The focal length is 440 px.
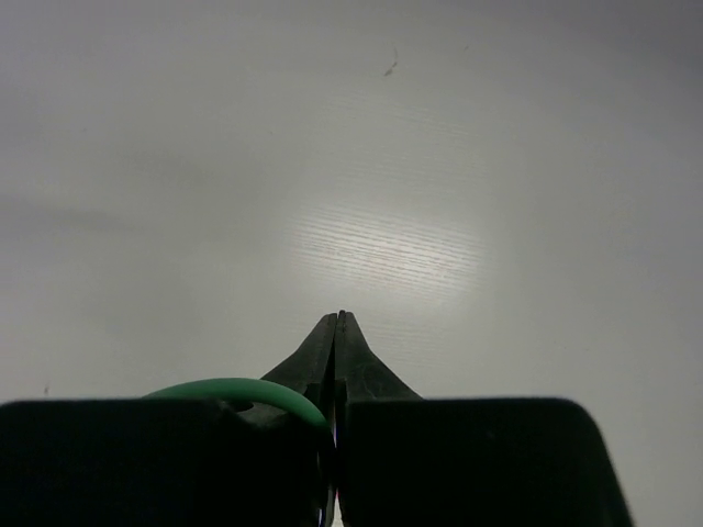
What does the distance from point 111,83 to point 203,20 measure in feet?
0.319

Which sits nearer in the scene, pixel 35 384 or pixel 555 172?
pixel 35 384

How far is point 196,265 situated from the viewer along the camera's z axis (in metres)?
0.341

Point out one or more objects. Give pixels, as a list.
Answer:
- cable (236, 389)

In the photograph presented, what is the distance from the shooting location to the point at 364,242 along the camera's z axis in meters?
0.365

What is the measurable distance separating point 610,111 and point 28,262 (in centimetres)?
53.0

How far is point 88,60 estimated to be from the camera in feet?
1.165

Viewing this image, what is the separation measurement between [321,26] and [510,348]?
1.088ft

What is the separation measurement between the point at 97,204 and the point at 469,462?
0.376 metres

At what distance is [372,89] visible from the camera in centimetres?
39.0

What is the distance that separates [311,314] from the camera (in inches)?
13.70

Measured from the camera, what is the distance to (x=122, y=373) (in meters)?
0.320

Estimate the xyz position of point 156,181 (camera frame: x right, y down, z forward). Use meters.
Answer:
(-0.158, -0.068, 0.347)

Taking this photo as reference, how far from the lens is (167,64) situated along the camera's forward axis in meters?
0.365

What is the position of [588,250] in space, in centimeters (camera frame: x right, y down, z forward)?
(21.5, -1.4, 39.4)

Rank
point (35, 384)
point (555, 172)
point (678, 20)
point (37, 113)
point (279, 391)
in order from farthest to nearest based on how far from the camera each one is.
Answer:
point (678, 20) > point (555, 172) > point (37, 113) > point (35, 384) > point (279, 391)

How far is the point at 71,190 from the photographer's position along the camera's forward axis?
33.6 cm

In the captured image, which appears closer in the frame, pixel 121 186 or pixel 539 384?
pixel 121 186
